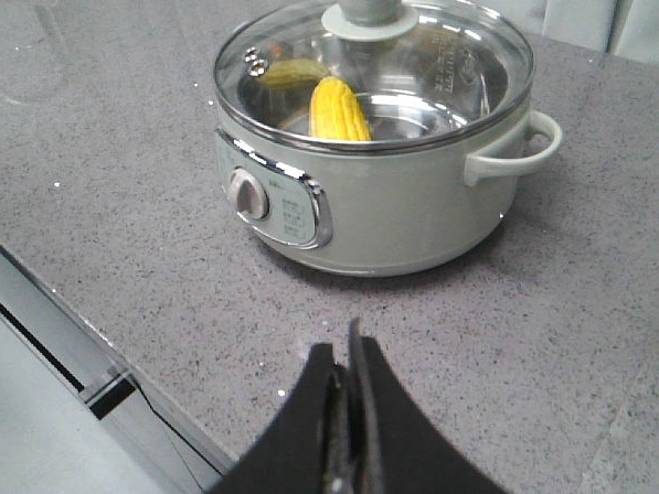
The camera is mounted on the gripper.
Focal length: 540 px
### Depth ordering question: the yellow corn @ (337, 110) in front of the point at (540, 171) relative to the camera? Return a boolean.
True

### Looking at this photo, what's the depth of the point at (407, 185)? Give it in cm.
It's about 34.8 centimeters away.

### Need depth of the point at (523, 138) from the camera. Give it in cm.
I'd estimate 37.3 centimeters.

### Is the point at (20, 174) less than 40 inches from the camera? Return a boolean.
True

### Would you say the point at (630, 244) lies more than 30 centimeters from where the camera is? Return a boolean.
True

